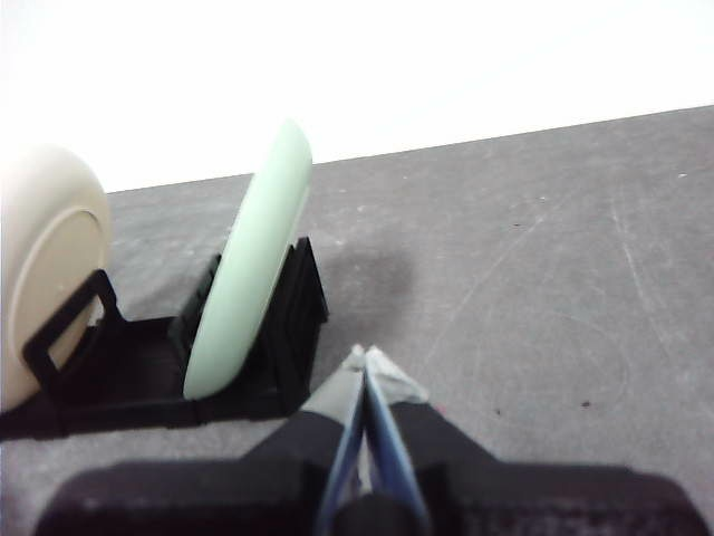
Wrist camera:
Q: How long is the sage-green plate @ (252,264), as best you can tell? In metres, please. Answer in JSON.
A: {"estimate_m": 0.172}
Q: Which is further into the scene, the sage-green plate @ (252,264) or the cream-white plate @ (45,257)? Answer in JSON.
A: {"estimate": "cream-white plate"}
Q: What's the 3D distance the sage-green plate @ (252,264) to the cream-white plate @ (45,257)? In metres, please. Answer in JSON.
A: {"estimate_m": 0.166}
